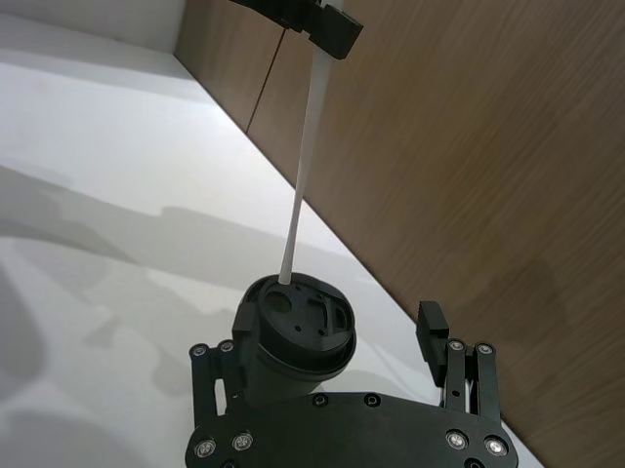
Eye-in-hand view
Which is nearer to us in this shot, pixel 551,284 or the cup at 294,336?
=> The cup at 294,336
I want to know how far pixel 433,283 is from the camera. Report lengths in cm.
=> 47.3 centimetres
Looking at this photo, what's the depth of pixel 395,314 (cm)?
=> 49.0 centimetres
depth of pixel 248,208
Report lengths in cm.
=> 53.8 centimetres
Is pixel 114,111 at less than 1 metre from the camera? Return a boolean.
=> True
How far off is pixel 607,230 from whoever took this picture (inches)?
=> 13.4 inches
